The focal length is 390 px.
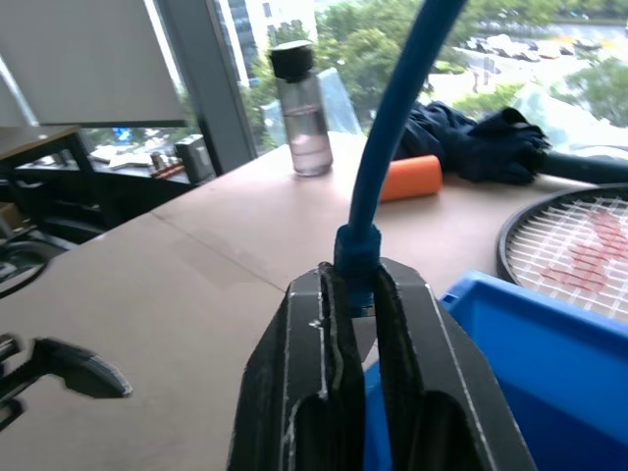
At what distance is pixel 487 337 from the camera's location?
0.776ft

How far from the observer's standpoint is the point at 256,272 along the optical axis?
1.465 feet

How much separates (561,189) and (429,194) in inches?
6.00

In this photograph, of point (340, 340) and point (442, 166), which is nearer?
point (340, 340)

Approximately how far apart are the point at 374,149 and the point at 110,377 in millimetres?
255

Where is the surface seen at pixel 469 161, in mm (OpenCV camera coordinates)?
(217, -100, 523)

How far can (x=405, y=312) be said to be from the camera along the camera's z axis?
0.071 m

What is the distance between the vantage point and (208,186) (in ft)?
2.329

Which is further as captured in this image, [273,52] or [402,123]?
[273,52]

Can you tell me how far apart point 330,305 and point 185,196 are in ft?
2.185

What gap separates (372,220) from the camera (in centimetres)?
9.1

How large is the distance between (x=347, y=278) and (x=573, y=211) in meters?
0.414

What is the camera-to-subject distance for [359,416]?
2.60 inches

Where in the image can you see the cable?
(392,118)

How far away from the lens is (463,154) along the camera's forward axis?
0.532 metres

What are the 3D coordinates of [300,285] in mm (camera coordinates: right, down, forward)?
(-2, 10, 82)

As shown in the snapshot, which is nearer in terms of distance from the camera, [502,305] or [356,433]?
[356,433]

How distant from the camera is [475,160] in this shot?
0.518 metres
